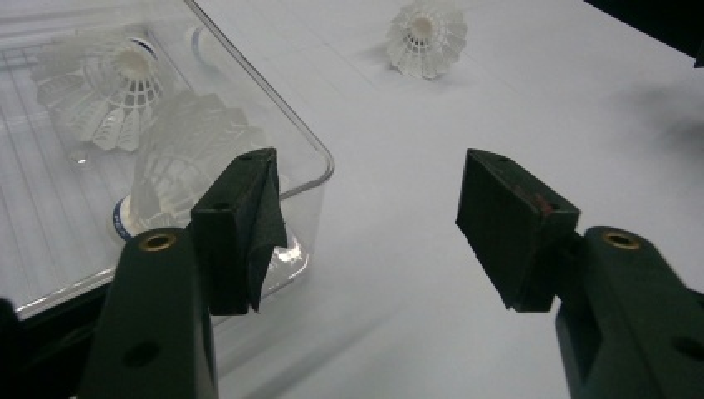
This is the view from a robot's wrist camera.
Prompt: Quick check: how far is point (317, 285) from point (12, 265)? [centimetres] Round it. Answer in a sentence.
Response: The actual distance between point (317, 285) and point (12, 265) is close to 14cm.

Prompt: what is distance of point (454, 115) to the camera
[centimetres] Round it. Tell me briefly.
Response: The depth at point (454, 115) is 29cm.

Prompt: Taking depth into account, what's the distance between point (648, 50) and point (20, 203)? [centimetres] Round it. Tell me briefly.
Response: Going straight from point (648, 50) to point (20, 203) covers 59cm.

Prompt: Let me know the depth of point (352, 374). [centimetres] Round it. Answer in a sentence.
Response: As far as I can tell, point (352, 374) is 16cm from the camera.

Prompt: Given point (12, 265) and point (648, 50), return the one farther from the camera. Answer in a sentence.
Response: Of point (12, 265) and point (648, 50), the camera is farther from point (648, 50).

